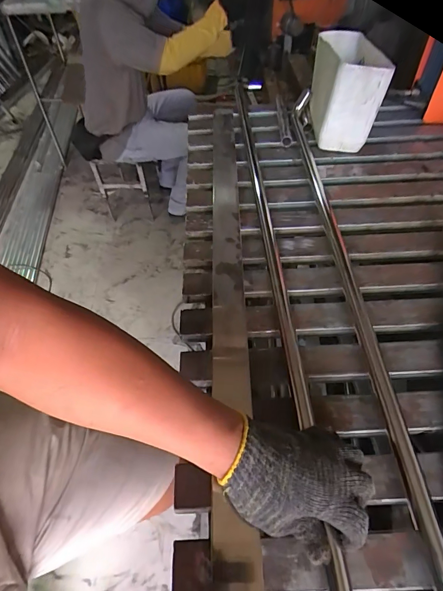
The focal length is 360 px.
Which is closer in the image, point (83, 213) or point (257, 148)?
point (257, 148)

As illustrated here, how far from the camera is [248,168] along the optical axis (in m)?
0.811

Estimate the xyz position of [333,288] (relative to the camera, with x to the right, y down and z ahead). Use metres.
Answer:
(0.183, -0.011, 0.588)

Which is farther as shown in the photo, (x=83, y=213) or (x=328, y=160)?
(x=83, y=213)

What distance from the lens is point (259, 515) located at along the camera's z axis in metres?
0.345

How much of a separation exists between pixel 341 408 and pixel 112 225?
185.6cm

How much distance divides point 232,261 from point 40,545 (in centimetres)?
45.1

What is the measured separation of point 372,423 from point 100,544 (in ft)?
3.478

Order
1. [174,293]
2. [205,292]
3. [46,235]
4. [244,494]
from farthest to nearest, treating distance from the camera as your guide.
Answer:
1. [46,235]
2. [174,293]
3. [205,292]
4. [244,494]

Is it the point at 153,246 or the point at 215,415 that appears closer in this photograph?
the point at 215,415

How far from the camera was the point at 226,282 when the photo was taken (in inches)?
22.31

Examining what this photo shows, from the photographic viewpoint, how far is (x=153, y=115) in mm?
1684

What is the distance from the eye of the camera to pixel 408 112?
0.832 m

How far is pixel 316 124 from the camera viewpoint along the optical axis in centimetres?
80.9

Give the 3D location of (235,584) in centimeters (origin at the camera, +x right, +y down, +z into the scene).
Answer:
(2.8, 55.7, 69.3)

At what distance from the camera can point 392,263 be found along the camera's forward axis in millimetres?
612

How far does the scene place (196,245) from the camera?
2.171 ft

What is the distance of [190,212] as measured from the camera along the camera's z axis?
2.411 feet

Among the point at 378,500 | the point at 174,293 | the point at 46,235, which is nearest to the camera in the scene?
the point at 378,500

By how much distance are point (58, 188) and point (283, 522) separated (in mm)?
2510

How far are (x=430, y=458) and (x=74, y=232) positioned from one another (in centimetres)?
198.1

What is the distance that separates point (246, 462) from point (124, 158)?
1606 mm

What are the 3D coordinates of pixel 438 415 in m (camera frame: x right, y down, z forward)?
(0.271, 0.150, 0.451)
